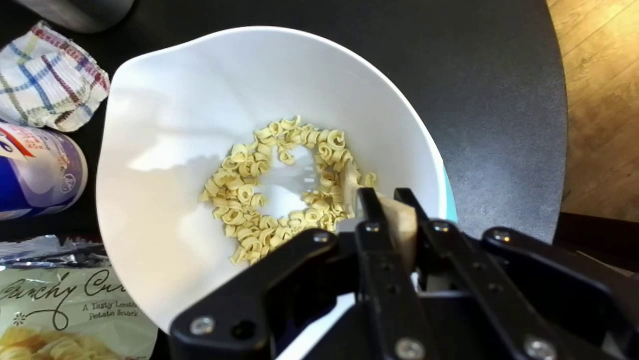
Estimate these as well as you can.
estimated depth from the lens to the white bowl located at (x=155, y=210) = 35.3 centimeters
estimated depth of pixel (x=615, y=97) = 140.3 centimeters
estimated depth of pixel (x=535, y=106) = 45.5 centimeters
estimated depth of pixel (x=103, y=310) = 43.8 centimeters
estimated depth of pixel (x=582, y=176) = 142.3 centimeters
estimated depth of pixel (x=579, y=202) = 142.6 centimeters
